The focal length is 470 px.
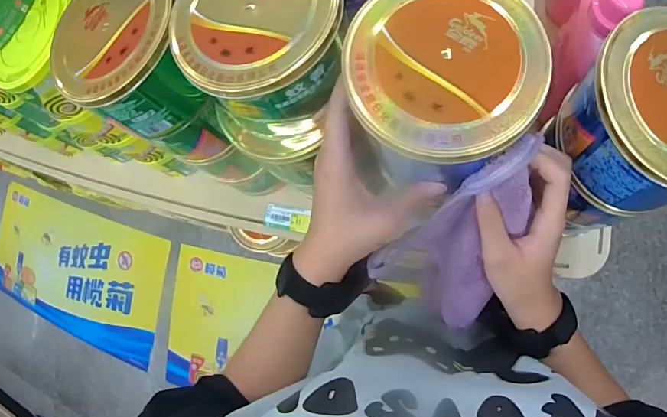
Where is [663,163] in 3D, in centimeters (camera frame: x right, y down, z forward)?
(20.9, -2.1, 24.6)

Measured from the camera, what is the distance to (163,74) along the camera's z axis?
1.362 feet

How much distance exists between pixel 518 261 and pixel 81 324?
5.818ft

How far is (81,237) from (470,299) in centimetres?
171.0

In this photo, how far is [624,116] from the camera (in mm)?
256

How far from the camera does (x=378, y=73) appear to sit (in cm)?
29.3

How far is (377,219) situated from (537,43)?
0.172 meters

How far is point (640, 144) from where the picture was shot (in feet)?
0.824

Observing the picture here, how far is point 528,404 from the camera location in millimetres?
268

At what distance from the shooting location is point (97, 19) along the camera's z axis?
36.0cm

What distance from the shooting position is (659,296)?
4.120ft

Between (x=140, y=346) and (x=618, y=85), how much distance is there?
5.541 feet

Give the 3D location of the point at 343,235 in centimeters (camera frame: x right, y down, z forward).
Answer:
(0.8, 2.0, 35.8)

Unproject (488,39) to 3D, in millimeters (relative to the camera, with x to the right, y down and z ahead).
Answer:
(100, -109, 281)

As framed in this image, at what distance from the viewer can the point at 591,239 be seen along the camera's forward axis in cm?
63.8

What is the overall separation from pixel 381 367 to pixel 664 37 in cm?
31.3

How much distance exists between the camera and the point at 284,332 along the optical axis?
37.7 centimetres
